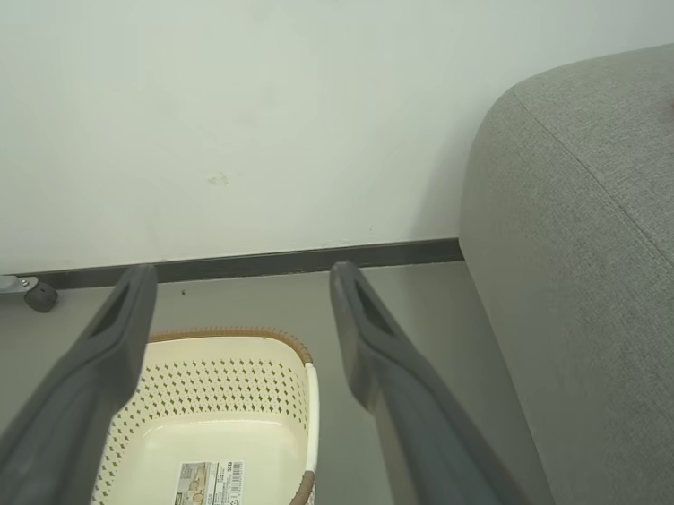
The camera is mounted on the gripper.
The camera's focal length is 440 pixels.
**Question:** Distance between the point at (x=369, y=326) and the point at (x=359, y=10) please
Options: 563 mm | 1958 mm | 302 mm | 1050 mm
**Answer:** 563 mm

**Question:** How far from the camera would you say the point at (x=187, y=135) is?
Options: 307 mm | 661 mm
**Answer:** 661 mm

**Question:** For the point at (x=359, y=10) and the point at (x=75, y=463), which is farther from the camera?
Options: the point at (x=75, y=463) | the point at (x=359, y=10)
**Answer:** the point at (x=359, y=10)

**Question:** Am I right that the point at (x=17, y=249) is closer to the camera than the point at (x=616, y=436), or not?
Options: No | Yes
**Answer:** No

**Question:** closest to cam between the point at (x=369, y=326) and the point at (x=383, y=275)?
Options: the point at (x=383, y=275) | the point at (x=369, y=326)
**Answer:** the point at (x=369, y=326)

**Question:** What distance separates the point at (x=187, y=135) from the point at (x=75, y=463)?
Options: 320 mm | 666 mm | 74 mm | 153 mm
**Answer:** 666 mm

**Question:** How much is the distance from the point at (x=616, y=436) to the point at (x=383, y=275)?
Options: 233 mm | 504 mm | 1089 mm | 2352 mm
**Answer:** 504 mm

